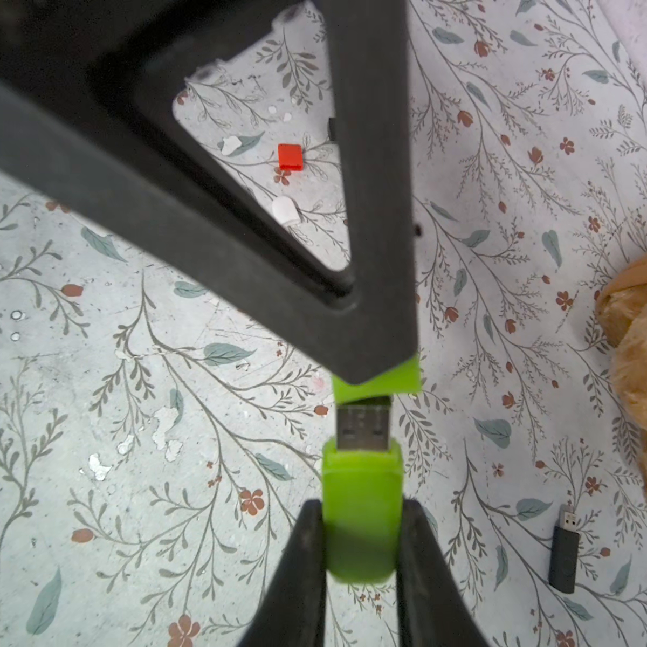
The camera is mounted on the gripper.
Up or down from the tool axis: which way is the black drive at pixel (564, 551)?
Shift down.
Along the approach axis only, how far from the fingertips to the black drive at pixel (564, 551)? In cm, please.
10.6 centimeters or so.
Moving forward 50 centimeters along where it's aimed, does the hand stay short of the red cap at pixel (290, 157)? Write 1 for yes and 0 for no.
0
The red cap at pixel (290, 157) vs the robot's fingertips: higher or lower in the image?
The red cap at pixel (290, 157) is higher in the image.
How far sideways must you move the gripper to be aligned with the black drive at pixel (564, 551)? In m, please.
0.150 meters right, roughly.
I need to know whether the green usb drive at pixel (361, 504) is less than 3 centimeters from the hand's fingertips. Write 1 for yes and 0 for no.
1
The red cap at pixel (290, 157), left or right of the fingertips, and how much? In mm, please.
It's 54 millimeters left.
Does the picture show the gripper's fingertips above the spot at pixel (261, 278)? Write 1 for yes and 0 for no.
0.
